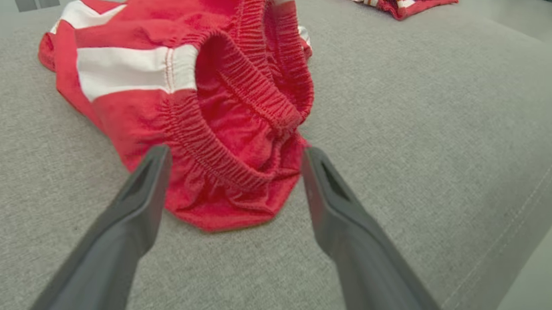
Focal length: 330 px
Operator: Which one's further back, pixel (119, 215) or pixel (489, 58)? Format: JSON
Robot: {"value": "pixel (489, 58)"}
Operator: Which one's further back, pixel (464, 220) or pixel (240, 215)? Format: JSON
Robot: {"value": "pixel (464, 220)"}
Operator: Which one's further back, pixel (67, 193) or pixel (456, 256)? Format: JSON
Robot: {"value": "pixel (456, 256)"}
Operator: What's the length of the vector from pixel (67, 193) to pixel (456, 256) (cm)? Format: JSON
Robot: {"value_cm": 22.3}
Operator: Let me know the depth of pixel (445, 212). (Unit: cm) Format: JSON
Robot: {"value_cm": 22.4}
Operator: what is distance between pixel (119, 215) and pixel (489, 58)
(Unit: cm) Format: JSON
Robot: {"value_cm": 43.1}
Operator: So how far is pixel (445, 212) from pixel (464, 220) (cm)? Format: JSON
Robot: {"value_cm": 1.3}
